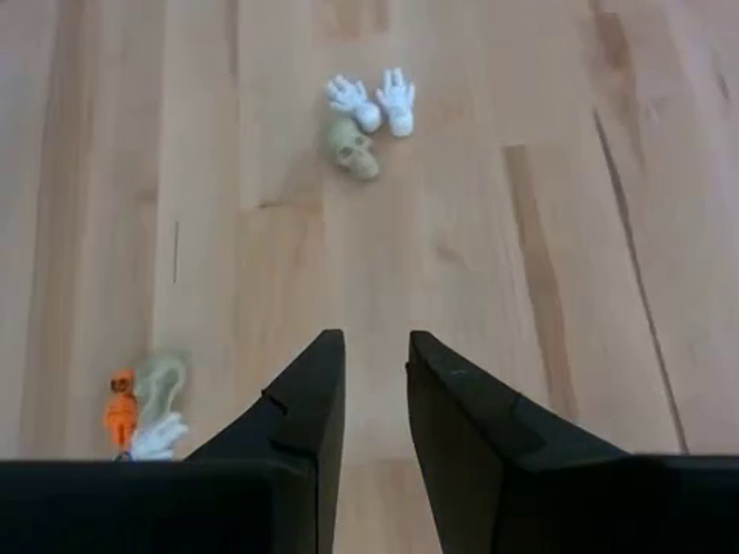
Depth reading at the point at [279, 294]? -> ~23.5 centimetres
Depth reading at the point at [545, 399]? -> ~20.7 centimetres
Depth reading at the point at [404, 437]? -> ~21.0 centimetres
Depth reading at the point at [648, 277]? -> ~21.5 centimetres
Depth reading at the point at [176, 450]? -> ~21.9 centimetres
Depth reading at the point at [695, 327]? -> ~20.7 centimetres
